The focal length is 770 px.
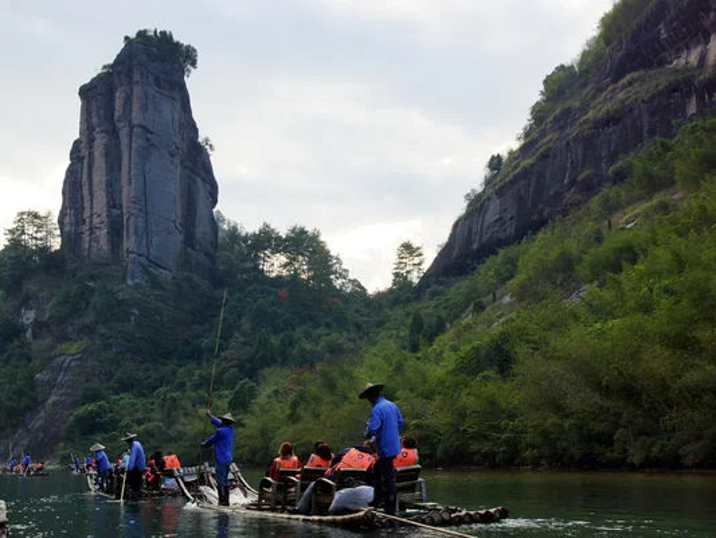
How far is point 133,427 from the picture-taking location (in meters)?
71.5

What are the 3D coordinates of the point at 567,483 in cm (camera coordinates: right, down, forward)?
(596, 609, 2202)

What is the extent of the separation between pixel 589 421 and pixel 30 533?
64.6 feet

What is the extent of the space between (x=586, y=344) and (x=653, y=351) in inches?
143

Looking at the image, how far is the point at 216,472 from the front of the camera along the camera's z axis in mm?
16373

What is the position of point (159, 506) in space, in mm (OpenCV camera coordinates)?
(-5092, 6073, 19725)

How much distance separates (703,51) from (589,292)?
119 ft

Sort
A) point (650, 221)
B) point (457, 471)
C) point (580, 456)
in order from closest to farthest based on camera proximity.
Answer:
point (580, 456) < point (457, 471) < point (650, 221)

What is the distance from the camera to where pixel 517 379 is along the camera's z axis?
33.5 meters

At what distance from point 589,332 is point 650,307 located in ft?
8.73

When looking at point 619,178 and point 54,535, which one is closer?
point 54,535

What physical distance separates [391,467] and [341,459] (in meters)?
1.42

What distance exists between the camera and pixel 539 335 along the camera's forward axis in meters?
36.1

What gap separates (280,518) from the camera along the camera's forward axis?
534 inches

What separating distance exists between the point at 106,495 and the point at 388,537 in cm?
1705

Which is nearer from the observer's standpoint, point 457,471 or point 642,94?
point 457,471

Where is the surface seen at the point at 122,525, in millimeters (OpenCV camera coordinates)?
(-4675, 5089, 15307)

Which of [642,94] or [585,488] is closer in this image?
[585,488]

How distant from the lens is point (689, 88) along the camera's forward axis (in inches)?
2494

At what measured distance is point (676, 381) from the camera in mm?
23768

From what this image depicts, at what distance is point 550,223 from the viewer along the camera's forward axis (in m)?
72.5

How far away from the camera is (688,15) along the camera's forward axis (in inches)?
2567

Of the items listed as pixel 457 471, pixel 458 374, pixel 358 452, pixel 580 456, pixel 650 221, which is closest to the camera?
pixel 358 452
